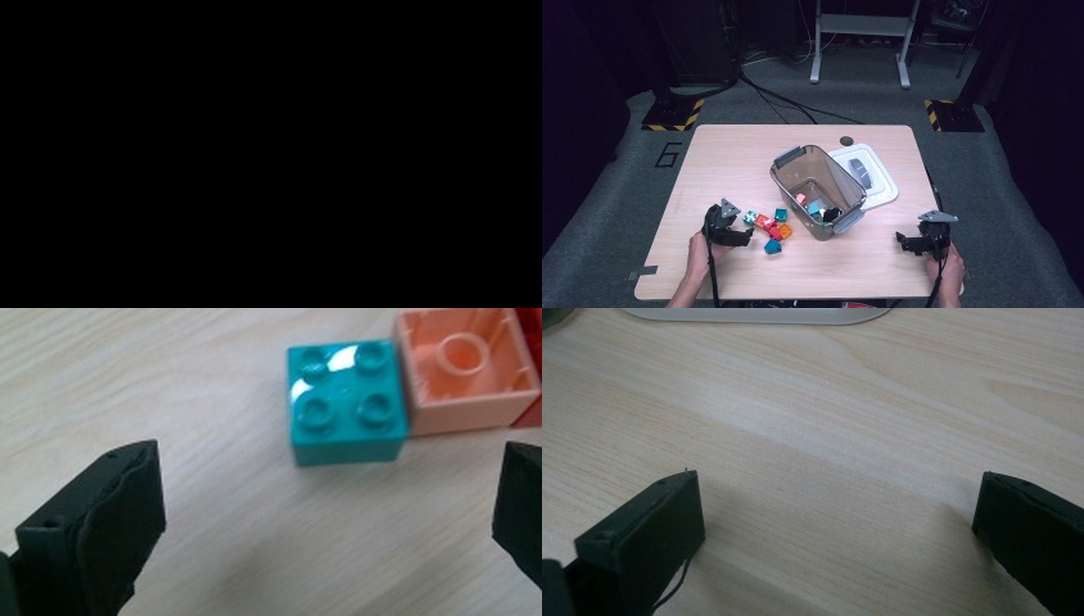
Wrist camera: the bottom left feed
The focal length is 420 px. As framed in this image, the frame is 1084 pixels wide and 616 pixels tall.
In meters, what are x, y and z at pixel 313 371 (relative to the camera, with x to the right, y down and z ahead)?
(0.012, -0.026, 0.115)

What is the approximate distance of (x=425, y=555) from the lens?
0.384 feet

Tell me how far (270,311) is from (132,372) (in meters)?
0.056

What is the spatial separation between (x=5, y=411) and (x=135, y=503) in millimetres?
104

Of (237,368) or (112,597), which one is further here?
(237,368)

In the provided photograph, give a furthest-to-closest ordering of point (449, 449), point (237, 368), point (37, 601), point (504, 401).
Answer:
point (237, 368) > point (449, 449) > point (504, 401) > point (37, 601)

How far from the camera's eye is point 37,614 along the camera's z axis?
6.9 centimetres

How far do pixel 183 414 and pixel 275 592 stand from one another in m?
0.066

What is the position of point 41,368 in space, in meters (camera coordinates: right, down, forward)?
(-0.087, -0.035, 0.160)

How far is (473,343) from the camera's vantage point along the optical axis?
11.2 cm

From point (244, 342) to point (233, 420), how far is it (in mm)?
31

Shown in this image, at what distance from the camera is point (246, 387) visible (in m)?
0.144

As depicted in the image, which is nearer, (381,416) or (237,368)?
(381,416)

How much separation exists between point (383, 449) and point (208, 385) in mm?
65

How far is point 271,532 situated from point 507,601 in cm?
6.7

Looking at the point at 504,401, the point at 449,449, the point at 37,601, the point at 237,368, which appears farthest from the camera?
the point at 237,368

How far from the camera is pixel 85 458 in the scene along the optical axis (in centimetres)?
14.4

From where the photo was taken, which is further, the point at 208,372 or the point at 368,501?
the point at 208,372

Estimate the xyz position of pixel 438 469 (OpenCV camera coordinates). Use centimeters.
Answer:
(5.1, 0.2, 12.4)

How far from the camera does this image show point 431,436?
128mm

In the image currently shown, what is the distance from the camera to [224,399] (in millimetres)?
144

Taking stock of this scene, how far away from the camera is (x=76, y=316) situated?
16.6 cm

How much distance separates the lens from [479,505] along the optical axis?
119 mm
